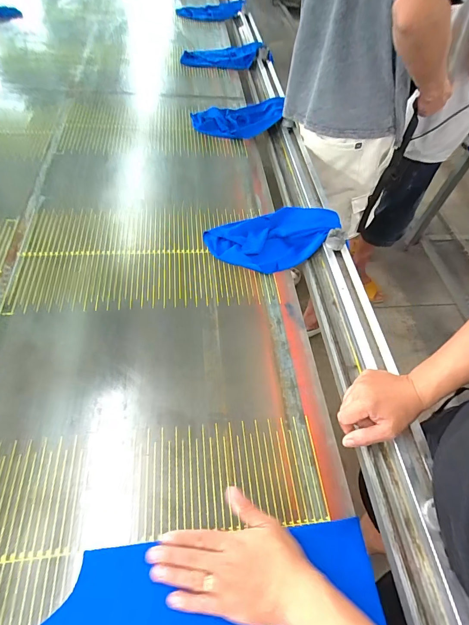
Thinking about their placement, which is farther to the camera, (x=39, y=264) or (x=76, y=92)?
(x=76, y=92)

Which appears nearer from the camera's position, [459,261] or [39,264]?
[39,264]

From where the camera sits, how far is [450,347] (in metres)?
0.448

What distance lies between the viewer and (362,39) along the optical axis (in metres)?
0.711

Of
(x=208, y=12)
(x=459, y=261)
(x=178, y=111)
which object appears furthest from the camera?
(x=459, y=261)

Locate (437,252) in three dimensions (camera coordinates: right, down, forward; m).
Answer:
(1.117, -0.330, 1.866)

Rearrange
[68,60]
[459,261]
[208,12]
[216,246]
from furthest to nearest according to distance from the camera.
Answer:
[459,261], [208,12], [68,60], [216,246]

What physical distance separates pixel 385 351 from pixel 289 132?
68.7 cm

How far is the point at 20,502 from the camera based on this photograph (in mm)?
437

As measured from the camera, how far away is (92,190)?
86.1 centimetres

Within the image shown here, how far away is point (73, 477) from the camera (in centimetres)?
45.9

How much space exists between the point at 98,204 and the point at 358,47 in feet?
2.248

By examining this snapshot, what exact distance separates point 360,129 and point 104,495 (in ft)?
3.039

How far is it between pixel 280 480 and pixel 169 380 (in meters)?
0.222

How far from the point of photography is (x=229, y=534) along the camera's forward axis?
16.23 inches

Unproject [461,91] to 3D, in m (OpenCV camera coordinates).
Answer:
(0.674, -0.658, 1.011)

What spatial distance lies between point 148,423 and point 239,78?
1.223m

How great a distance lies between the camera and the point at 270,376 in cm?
56.0

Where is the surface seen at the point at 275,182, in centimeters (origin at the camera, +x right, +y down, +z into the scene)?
(11.3, -35.7, 93.3)

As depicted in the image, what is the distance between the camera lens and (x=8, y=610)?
0.376 m

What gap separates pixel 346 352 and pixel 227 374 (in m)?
0.213

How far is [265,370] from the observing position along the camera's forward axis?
22.28 inches

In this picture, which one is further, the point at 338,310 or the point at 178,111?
the point at 178,111
